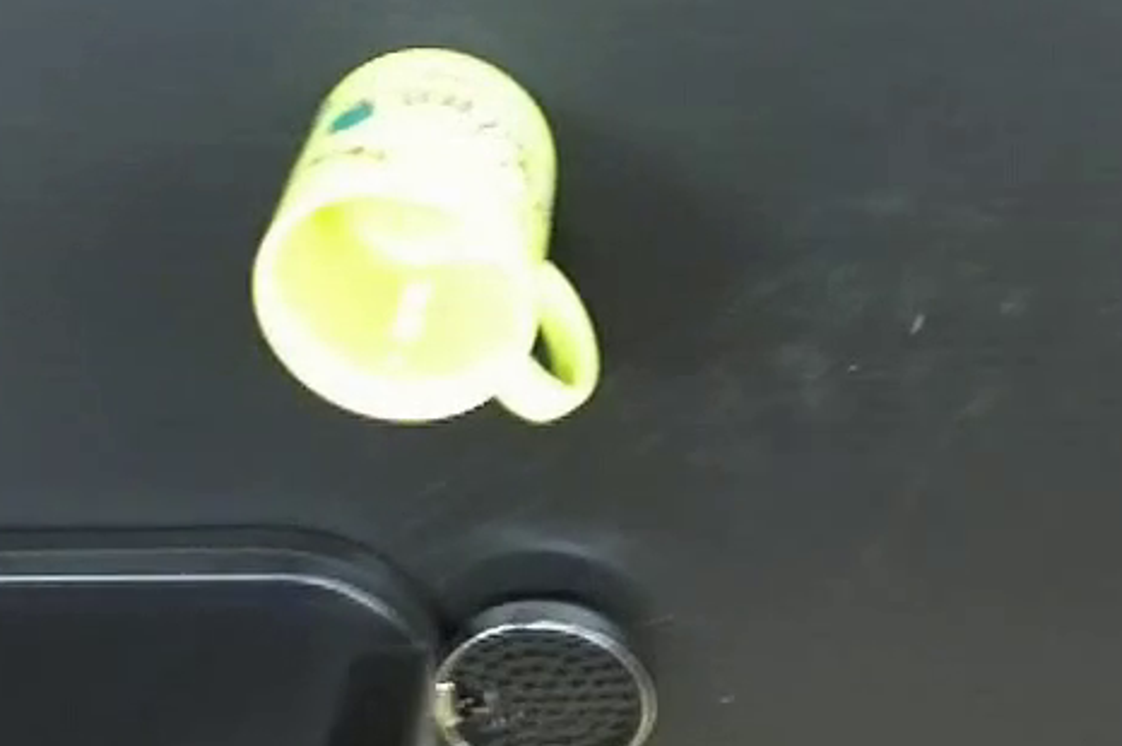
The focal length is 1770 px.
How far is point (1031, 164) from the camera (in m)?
0.604
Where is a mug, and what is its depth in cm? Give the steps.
Pixel: (424, 321)
Edge pixels: (426, 49), (426, 419)
Span in the image = 419 - 49 = 370 px
Physical span ≈ 12.4 cm
Distance = focal length · physical span / span in the image = 1770 · 12.4 / 370 = 59.3 cm
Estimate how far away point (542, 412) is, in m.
0.585
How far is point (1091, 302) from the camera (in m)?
0.637
